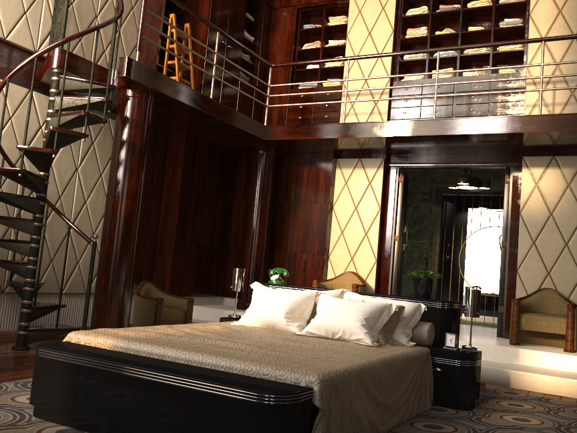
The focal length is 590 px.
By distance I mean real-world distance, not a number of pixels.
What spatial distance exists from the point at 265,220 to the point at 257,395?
479cm

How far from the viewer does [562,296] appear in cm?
557

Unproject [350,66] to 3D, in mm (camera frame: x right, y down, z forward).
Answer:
(744, -1805, 7095)

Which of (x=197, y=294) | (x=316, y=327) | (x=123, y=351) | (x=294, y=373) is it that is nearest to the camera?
(x=294, y=373)

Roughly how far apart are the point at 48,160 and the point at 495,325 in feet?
18.8

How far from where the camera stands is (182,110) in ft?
18.6

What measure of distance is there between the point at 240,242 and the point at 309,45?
8.80 ft

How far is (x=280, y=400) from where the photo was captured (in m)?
2.19

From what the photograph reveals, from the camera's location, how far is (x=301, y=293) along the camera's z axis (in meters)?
3.86

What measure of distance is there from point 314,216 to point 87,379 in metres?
4.58

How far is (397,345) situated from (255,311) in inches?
36.6

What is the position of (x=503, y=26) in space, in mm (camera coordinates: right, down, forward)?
(2364, -2092, 6440)

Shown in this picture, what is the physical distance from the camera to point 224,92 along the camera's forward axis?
6.99 m

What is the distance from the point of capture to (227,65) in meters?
7.01

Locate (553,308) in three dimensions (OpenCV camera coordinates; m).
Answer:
(2.52, 0.87, 5.57)

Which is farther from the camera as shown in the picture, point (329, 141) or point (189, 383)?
point (329, 141)

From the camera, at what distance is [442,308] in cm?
403

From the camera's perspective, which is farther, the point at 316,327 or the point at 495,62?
the point at 495,62

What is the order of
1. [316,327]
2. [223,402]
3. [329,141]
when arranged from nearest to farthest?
1. [223,402]
2. [316,327]
3. [329,141]

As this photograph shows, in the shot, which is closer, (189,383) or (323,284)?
(189,383)

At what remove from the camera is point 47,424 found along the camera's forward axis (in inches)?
105

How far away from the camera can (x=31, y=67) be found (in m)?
5.32

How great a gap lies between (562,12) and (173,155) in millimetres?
4421
